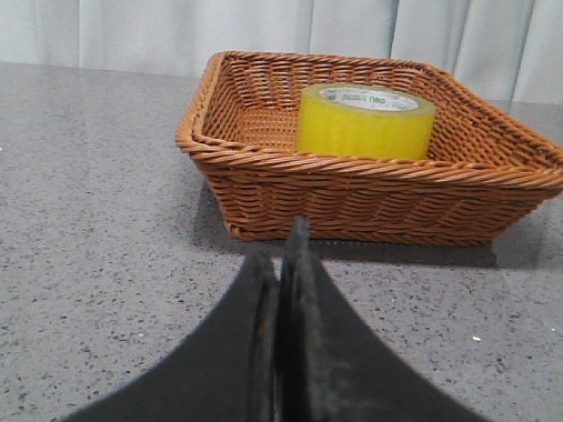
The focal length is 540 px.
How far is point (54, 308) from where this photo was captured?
0.270 metres

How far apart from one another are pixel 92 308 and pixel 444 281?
0.191 m

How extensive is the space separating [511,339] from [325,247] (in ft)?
0.380

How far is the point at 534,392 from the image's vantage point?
242 mm

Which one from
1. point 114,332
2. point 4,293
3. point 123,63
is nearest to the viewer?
point 114,332

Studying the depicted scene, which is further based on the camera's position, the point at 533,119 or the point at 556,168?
the point at 533,119

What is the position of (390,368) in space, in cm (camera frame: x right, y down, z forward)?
(1.4, 2.0, 7.2)

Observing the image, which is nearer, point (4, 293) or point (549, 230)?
point (4, 293)

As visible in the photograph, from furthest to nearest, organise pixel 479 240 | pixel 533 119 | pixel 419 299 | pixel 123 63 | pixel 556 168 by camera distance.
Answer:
pixel 123 63
pixel 533 119
pixel 479 240
pixel 556 168
pixel 419 299

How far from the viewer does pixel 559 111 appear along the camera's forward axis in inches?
29.62

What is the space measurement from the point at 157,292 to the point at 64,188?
15.2 centimetres

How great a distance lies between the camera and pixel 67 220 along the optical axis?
1.150 ft

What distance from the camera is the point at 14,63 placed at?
75.1 cm

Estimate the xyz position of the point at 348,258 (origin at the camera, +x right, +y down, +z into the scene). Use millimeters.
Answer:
(40, 28, 332)

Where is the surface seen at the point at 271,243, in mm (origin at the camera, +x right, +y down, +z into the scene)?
(-6, 20, 340)

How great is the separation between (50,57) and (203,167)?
561 millimetres

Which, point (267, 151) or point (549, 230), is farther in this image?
point (549, 230)

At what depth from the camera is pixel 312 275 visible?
9.9 cm

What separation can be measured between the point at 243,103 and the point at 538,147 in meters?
0.317

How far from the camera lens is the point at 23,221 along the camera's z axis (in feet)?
1.132

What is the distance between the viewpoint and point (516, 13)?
74.5 centimetres

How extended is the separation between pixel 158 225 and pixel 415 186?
163mm

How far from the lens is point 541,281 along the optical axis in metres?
0.327
